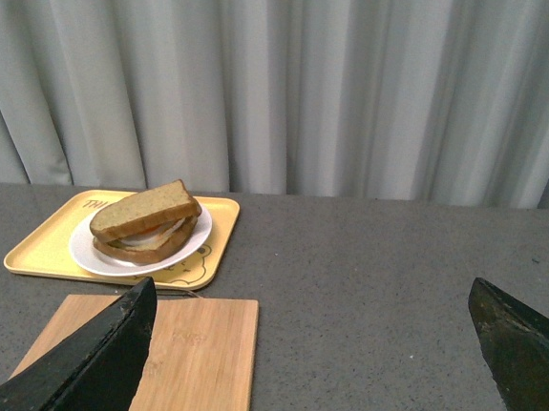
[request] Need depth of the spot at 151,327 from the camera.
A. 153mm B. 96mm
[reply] B. 96mm
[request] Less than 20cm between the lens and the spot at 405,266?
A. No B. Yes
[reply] A. No
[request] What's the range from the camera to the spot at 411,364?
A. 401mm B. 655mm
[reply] A. 401mm
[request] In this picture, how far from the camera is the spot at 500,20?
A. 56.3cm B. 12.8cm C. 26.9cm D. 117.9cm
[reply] A. 56.3cm
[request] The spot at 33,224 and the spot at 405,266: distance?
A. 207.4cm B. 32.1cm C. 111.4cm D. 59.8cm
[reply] D. 59.8cm
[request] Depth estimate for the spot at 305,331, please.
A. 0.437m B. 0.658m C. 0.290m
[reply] A. 0.437m
